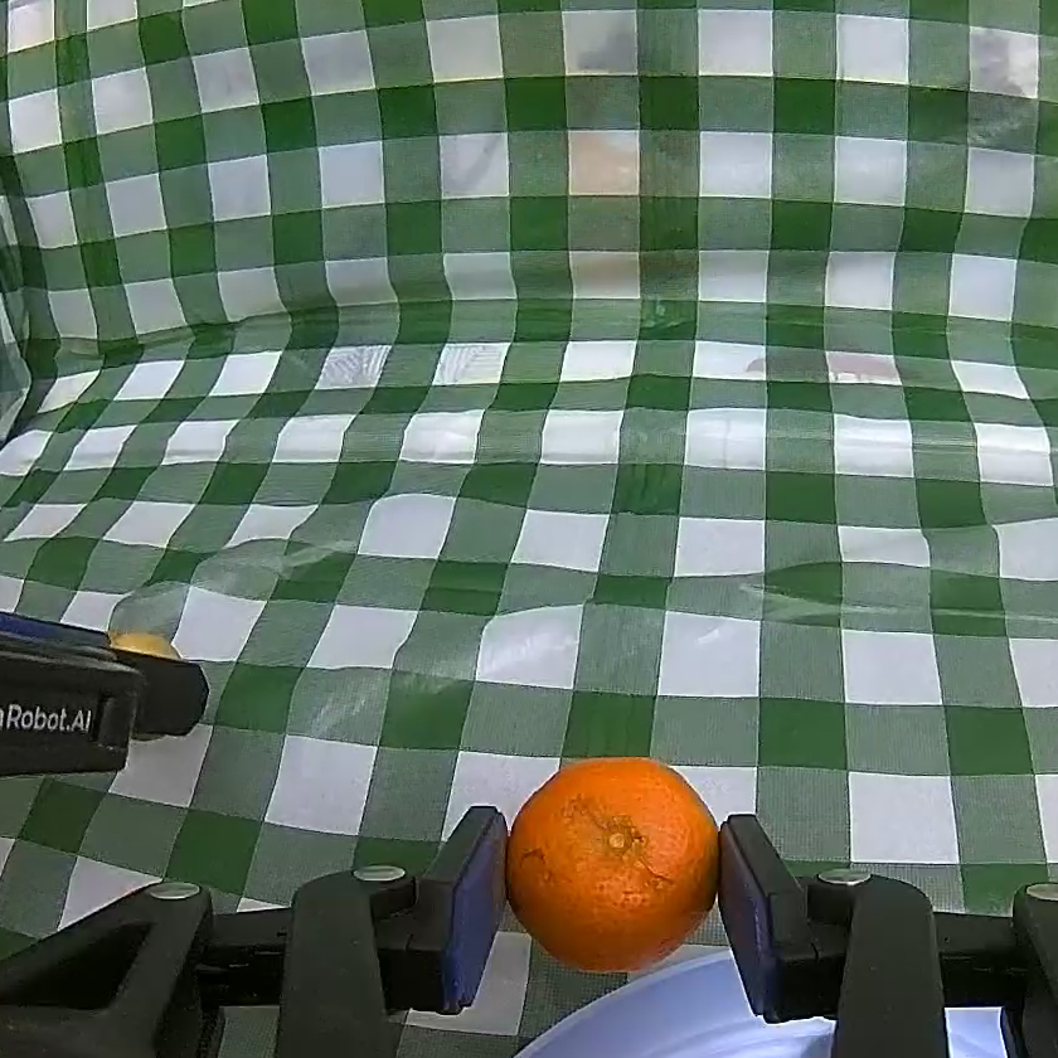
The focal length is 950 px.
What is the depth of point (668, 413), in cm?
39.3
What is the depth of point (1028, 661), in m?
0.303
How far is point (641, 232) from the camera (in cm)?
41.4
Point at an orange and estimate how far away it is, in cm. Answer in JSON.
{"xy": [614, 865], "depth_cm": 13.1}
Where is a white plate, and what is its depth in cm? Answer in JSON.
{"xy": [699, 1042], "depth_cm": 21.7}
